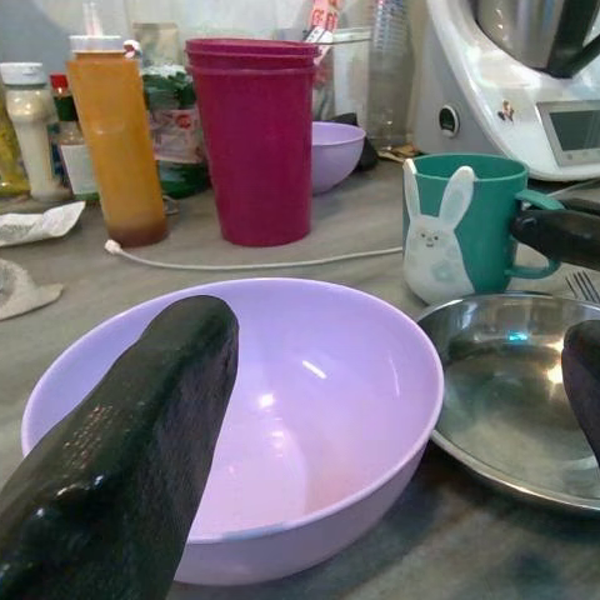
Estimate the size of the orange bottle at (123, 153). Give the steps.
Physical size ≈ 16.6 cm
Edge pixels: (94, 35), (146, 244)
Size in the image = √((146 - 94)² + (244 - 35)²) = 215 px
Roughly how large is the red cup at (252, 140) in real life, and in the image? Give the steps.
Physical size ≈ 14.4 cm
Edge pixels: (252, 69), (254, 246)
Size in the image = √((254 - 252)² + (246 - 69)²) = 177 px
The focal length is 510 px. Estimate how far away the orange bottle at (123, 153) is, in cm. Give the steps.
Distance from the camera = focal length · physical size / size in the image = 510 · 16.6 / 215 = 39.4 cm
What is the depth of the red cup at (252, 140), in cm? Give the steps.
Distance from the camera = focal length · physical size / size in the image = 510 · 14.4 / 177 = 41.5 cm
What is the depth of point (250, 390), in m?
0.241
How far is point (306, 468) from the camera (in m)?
0.222
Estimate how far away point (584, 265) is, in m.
0.290
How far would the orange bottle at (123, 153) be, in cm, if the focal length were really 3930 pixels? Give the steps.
Distance from the camera = focal length · physical size / size in the image = 3930 · 16.6 / 215 = 303.4 cm
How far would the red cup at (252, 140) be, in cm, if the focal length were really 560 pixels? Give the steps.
Distance from the camera = focal length · physical size / size in the image = 560 · 14.4 / 177 = 45.6 cm
